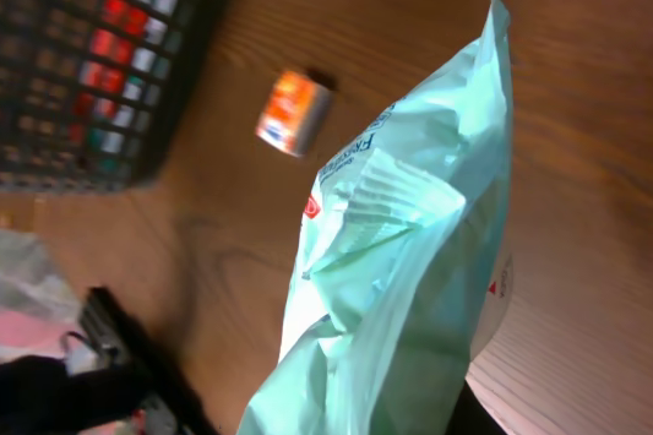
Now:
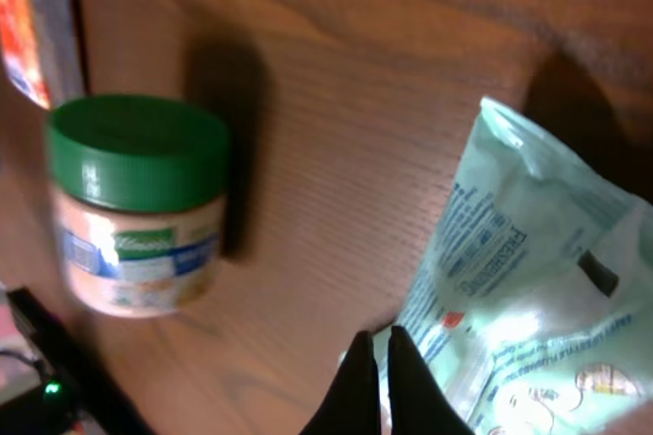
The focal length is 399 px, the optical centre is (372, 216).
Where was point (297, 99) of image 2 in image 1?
hidden
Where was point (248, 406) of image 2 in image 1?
hidden
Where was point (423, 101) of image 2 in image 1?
[564, 195]
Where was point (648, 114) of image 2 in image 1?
out of view
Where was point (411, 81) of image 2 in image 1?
[559, 186]
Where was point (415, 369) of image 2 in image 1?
on the gripper
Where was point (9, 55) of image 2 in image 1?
[273, 120]
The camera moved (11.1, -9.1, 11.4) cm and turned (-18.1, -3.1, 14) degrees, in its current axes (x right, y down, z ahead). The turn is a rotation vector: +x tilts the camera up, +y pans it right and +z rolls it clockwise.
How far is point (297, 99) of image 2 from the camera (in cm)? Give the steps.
Match in image 1: hidden, so can't triangulate
Depth ≈ 15.8 cm
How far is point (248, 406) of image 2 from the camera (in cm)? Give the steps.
Match in image 1: hidden, so can't triangulate
Depth ≈ 25.6 cm
